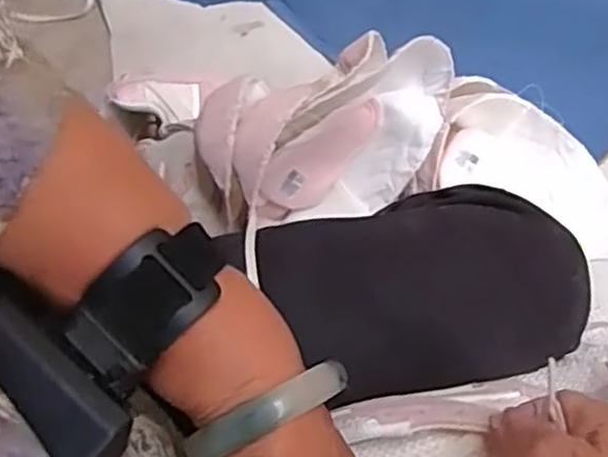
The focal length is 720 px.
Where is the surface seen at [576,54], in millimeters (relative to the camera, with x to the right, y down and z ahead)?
(321, -204, 799)

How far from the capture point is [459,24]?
820 mm

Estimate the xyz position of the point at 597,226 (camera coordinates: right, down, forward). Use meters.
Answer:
(0.286, -0.003, 0.677)

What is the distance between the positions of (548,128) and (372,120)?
18.6cm

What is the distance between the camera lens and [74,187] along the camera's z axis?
0.27 m

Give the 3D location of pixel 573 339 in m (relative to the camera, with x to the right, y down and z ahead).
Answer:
(0.154, 0.062, 0.405)

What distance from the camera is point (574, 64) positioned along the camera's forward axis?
80.1cm

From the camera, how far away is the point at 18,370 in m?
0.27

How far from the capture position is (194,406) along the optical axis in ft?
0.90

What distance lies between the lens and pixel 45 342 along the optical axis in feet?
0.90

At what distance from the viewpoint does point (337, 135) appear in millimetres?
609

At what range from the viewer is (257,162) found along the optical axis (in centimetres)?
45.7

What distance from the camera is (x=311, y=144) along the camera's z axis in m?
0.60
